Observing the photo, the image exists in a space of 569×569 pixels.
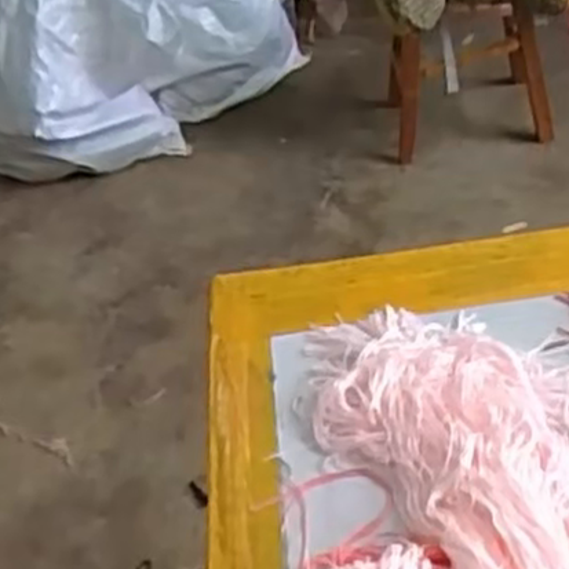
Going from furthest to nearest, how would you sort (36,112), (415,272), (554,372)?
(36,112), (415,272), (554,372)

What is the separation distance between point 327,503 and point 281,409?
0.089m

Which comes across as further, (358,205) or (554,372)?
(358,205)

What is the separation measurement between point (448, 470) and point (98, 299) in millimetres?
1304

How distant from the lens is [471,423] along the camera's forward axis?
64.4cm

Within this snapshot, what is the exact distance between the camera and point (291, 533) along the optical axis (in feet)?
2.106

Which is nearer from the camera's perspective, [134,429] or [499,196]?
[134,429]

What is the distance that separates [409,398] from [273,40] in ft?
5.584

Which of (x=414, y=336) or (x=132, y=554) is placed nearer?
(x=414, y=336)

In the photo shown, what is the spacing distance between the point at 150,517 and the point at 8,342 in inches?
20.24

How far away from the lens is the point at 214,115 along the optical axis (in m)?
2.261

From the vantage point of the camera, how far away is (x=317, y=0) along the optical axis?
7.501 ft

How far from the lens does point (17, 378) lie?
1758 millimetres

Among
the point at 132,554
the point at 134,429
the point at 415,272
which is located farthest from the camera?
the point at 134,429

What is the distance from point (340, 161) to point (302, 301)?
4.248 feet

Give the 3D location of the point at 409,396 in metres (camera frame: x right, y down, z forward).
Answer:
(0.088, 0.078, 0.681)

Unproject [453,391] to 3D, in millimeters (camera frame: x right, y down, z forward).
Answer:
(116, 73, 659)

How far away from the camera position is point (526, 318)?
2.426ft

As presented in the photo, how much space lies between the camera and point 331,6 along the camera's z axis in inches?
91.42

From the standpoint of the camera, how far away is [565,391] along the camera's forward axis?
0.678 meters

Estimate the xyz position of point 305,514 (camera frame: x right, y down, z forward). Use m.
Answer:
(0.014, 0.153, 0.652)

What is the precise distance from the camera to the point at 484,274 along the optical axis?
0.794 metres

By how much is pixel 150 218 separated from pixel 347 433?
1.352m
